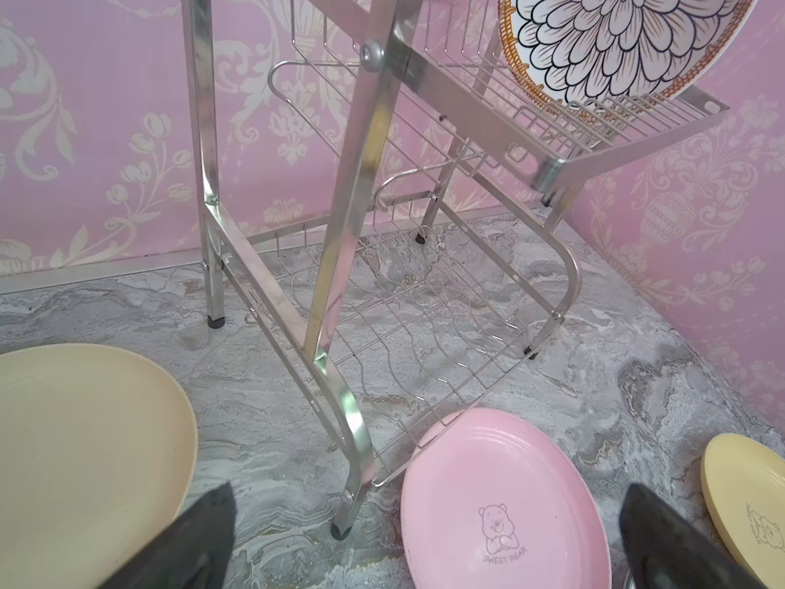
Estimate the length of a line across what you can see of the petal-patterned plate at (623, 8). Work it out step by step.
Physical span ≈ 15.0 cm
Edges: (500, 17), (746, 17)
Span in the image = 746 − 500 = 246 px
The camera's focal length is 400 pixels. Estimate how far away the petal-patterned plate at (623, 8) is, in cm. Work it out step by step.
Depth = focal length × physical span / span in the image = 400 × 15.0 / 246 = 24.4 cm
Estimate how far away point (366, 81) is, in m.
0.148
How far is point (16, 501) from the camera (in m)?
0.271
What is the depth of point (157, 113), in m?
0.372
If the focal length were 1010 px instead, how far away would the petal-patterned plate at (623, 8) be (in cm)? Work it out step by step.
Depth = focal length × physical span / span in the image = 1010 × 15.0 / 246 = 61.6 cm
